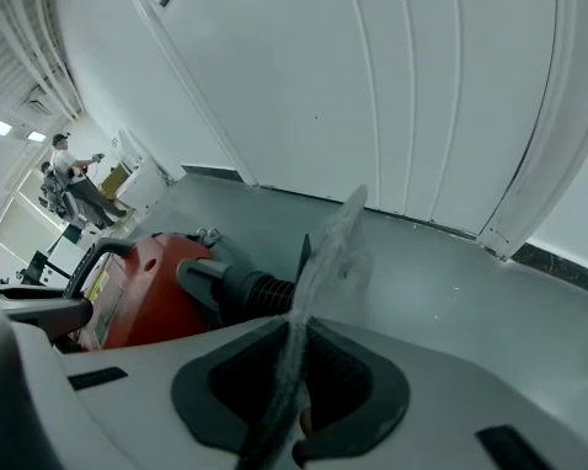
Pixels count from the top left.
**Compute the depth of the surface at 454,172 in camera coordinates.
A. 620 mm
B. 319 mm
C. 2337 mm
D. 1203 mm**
B

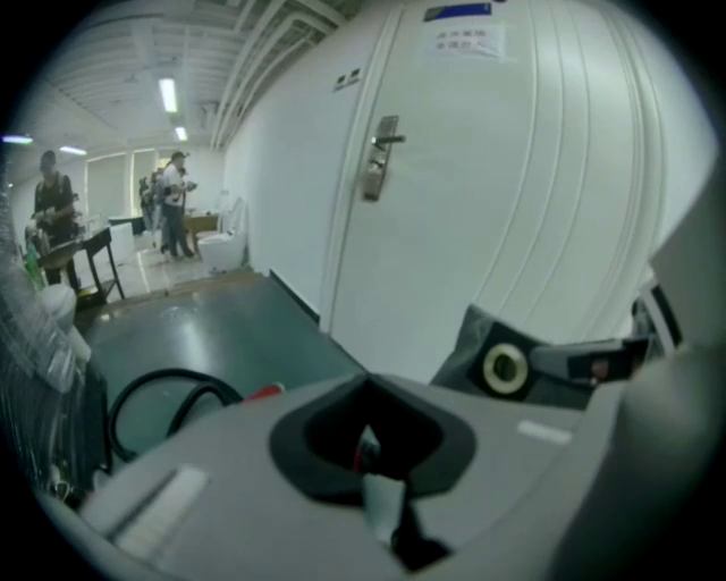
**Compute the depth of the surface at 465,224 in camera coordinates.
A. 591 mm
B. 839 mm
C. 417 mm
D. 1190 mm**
C

